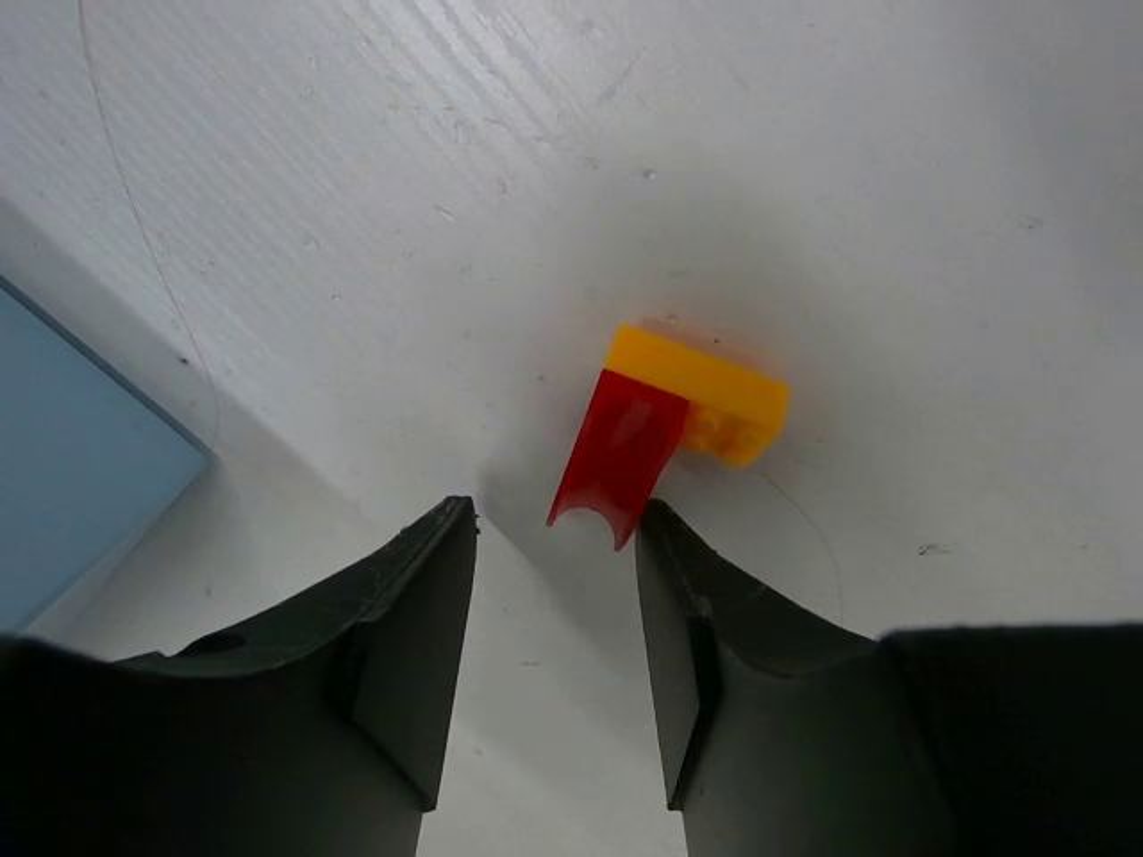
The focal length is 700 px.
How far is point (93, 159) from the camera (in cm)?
13.1
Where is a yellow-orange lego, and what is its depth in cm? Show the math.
Pixel: (736, 415)
Edges: (605, 366), (779, 431)
Size in pixels = √((779 − 605)² + (431 − 366)²) = 186 px
Real size ≈ 3.1 cm
Distance = focal length × real size / size in pixels = 700 × 3.1 / 186 = 11.7 cm
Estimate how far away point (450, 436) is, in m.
0.149
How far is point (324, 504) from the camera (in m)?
0.166
